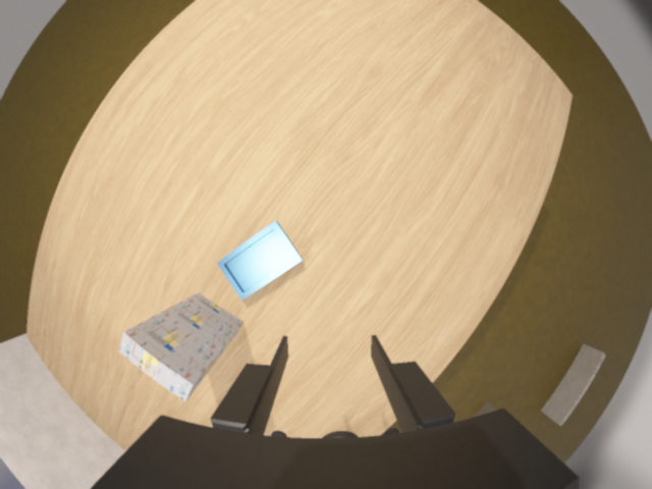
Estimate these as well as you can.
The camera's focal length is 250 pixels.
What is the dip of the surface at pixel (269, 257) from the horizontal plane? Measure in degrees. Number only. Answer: 0
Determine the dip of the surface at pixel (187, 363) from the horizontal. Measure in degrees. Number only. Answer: 90
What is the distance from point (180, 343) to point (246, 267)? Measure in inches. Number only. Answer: 7
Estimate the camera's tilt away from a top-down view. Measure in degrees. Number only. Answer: 3
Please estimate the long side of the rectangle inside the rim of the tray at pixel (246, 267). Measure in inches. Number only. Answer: 4
